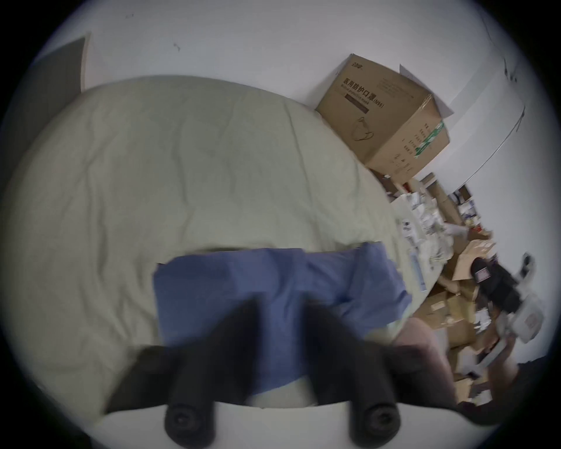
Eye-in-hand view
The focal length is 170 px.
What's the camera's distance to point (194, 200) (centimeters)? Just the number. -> 23.2
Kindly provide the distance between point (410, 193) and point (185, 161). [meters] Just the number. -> 1.252
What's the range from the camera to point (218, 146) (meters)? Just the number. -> 0.319
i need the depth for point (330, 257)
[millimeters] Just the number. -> 260
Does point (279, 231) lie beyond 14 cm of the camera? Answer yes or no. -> Yes
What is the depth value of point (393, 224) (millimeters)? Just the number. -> 518
